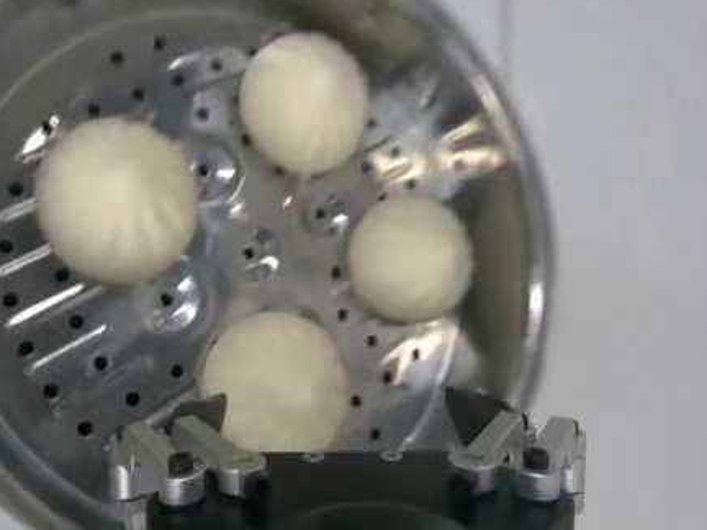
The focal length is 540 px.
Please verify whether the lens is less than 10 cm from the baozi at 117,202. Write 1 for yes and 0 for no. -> 0
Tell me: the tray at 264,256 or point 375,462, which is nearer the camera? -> point 375,462
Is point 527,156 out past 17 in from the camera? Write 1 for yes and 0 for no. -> 0
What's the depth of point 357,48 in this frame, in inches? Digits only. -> 12.8
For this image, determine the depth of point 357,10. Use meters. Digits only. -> 0.303
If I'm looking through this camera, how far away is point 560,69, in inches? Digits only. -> 19.7
